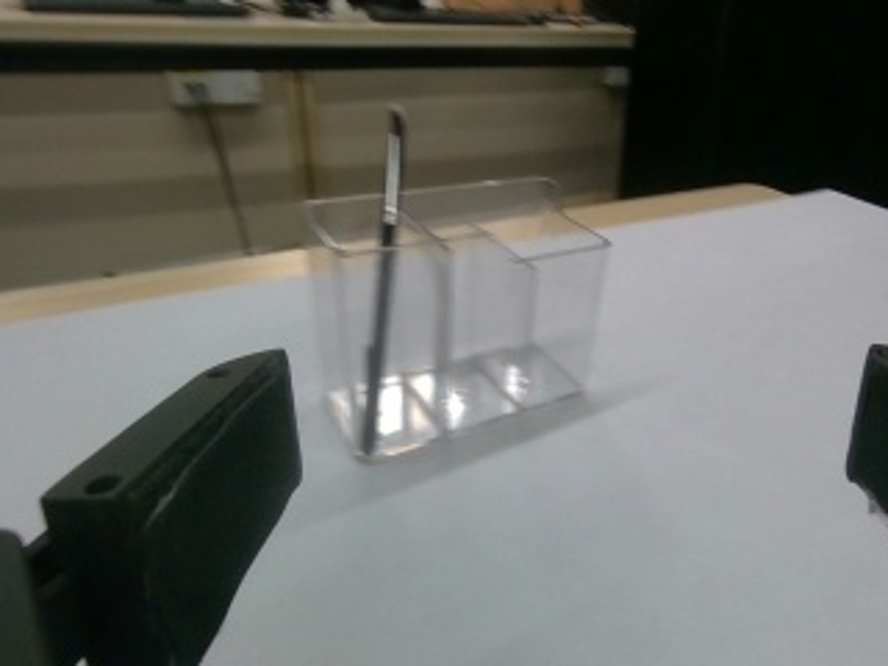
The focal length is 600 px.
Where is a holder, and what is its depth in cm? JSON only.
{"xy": [481, 284], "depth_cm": 25.0}
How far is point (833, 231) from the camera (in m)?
0.571
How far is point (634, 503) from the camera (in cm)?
25.8
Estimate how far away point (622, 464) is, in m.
0.277
